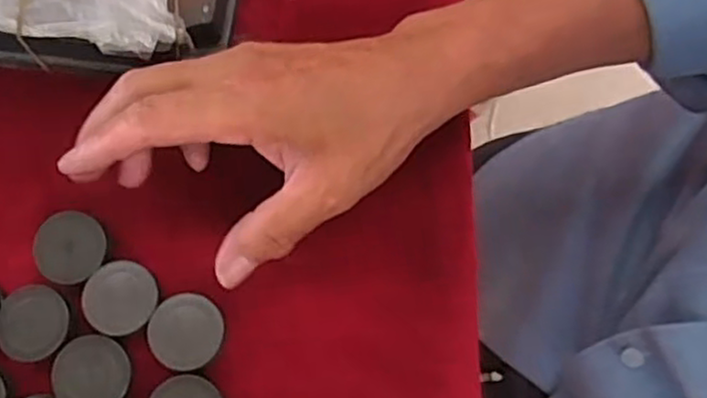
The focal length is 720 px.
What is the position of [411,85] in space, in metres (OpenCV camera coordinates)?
(0.023, -0.048, 0.300)

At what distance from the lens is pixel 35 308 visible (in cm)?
31.9

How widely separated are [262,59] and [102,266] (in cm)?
12.0

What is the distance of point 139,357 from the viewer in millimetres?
316

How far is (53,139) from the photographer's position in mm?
343

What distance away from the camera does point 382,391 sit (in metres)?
0.33

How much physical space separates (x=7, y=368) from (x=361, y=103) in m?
0.19

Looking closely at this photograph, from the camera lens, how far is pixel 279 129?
285 mm

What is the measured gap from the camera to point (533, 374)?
1.549 feet

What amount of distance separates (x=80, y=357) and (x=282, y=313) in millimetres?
90

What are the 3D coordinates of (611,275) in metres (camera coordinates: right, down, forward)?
(0.160, 0.046, 0.469)

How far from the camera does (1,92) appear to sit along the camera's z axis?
0.35m

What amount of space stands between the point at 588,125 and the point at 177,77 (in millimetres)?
336

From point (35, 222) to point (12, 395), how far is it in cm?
7.7

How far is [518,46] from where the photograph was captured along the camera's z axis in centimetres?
31.3

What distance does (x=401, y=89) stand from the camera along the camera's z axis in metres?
0.30

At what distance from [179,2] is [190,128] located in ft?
0.27

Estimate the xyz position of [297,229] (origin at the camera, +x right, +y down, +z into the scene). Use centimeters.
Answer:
(-2.4, 1.2, 30.4)
